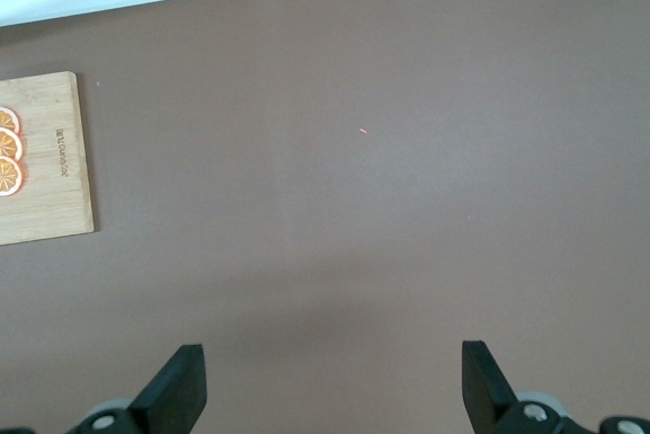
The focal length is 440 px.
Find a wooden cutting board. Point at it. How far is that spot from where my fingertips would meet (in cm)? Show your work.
Where the fingertips would meet: pixel (334, 350), depth ≈ 16.4 cm
Wooden cutting board: pixel (51, 206), depth ≈ 62.8 cm
Forward = object depth - fingertip depth = 62.8 - 16.4 = 46.4 cm
Right of the fingertips ≈ -44.3 cm
Down from the fingertips ≈ -3.7 cm
Total distance = sqrt(forward^2 + right^2 + down^2) = sqrt(46.4^2 + (-44.3)^2 + (-3.7)^2) = 64.3 cm
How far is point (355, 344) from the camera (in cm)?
62.1
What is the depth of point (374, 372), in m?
0.619
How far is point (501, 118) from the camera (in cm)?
62.1
